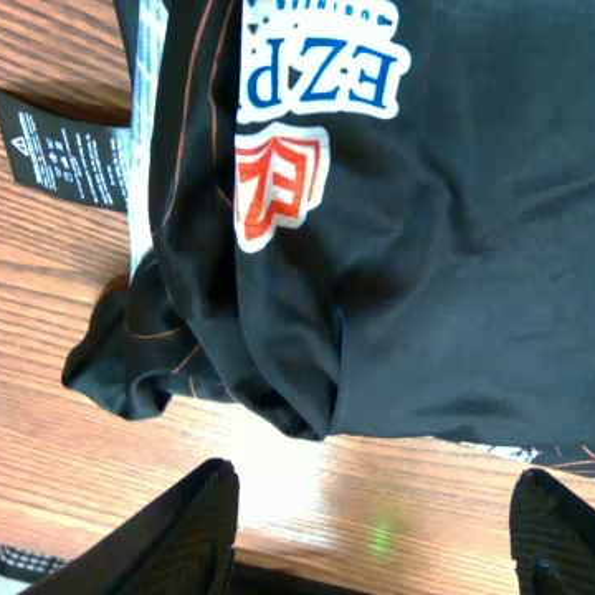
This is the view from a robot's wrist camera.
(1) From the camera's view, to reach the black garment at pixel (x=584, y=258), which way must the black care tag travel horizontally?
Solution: Right.
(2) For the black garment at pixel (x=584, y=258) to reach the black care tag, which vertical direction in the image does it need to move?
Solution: Up.
